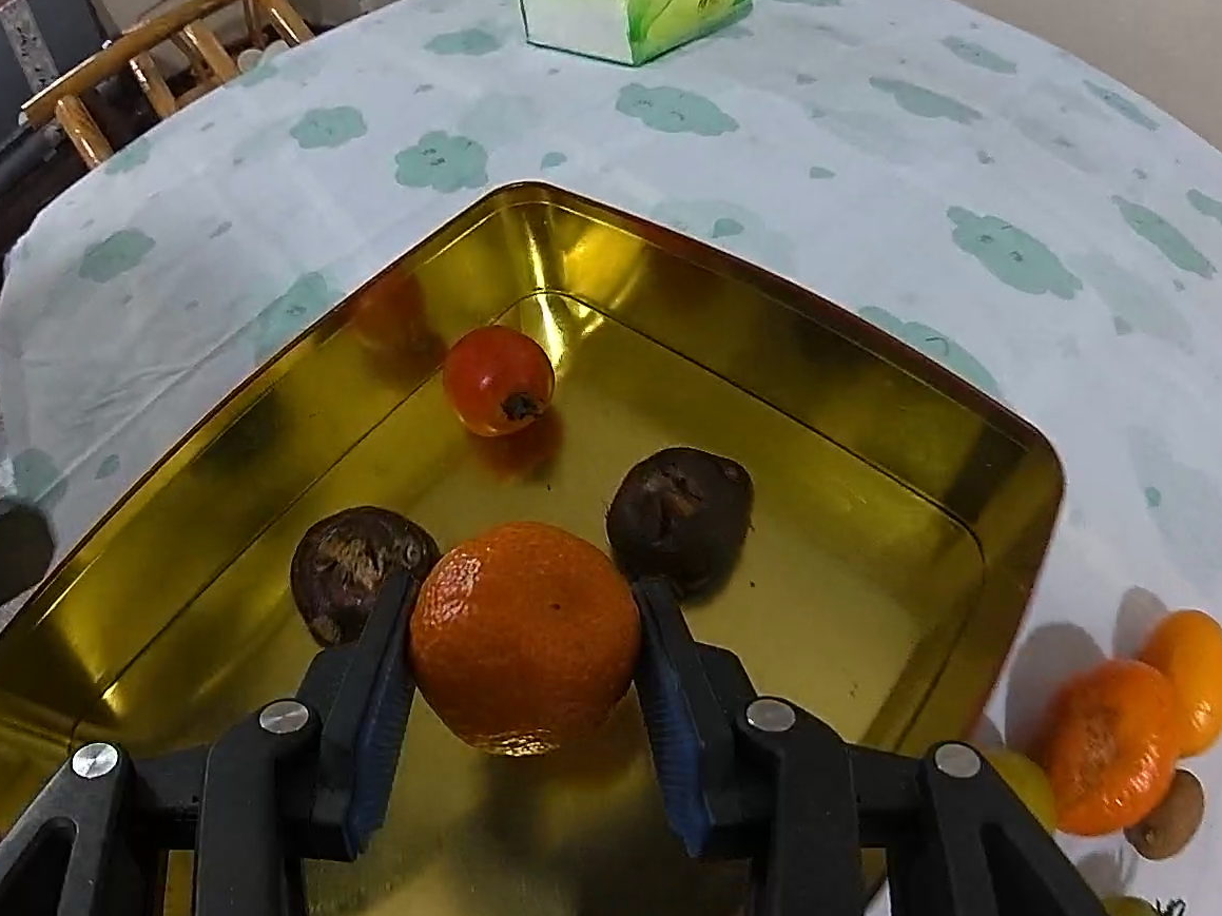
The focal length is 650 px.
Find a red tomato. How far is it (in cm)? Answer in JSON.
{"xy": [499, 382], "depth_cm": 17.5}
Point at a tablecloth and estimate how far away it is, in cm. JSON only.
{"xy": [897, 134], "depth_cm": 26.0}
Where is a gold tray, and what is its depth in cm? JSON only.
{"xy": [897, 366], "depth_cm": 13.3}
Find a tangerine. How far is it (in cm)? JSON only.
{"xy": [525, 637], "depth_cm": 9.3}
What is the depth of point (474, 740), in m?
0.099
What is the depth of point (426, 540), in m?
0.160
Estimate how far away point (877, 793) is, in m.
0.063
